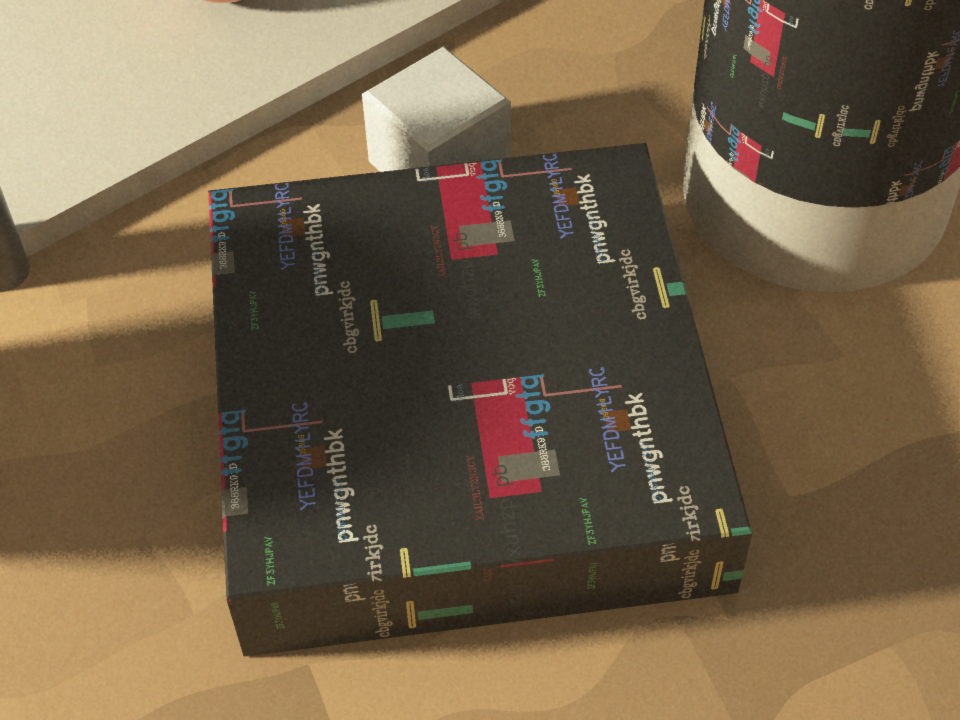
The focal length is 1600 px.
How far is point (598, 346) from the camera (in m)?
0.453
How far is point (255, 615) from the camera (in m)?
0.417
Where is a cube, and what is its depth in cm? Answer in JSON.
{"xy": [435, 116], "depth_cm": 50.9}
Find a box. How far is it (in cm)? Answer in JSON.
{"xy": [462, 402], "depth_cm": 44.3}
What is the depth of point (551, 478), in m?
0.428
